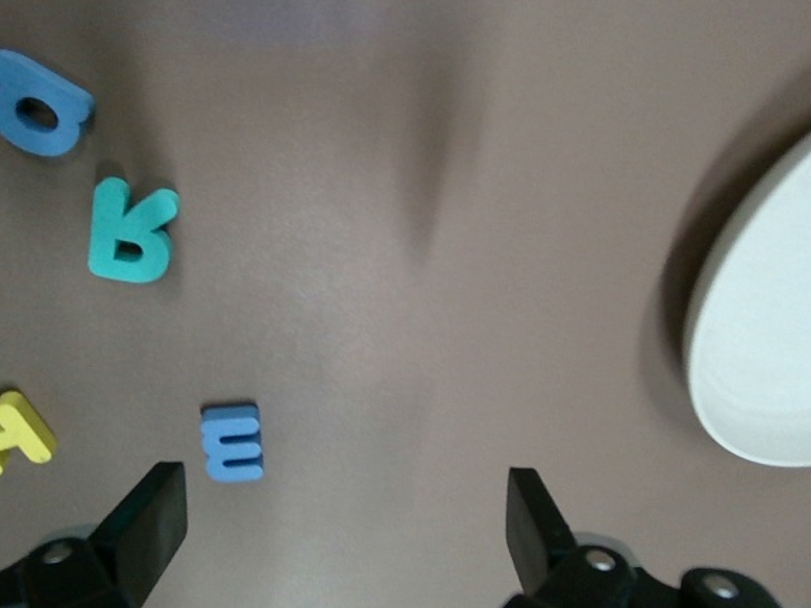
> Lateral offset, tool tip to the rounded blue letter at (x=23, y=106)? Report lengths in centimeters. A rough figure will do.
Something like 10 centimeters left.
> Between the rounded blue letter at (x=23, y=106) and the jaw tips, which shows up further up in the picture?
In the picture, the rounded blue letter at (x=23, y=106) appears further up.
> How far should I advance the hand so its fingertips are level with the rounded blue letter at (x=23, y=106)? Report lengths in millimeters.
About 7 millimeters.
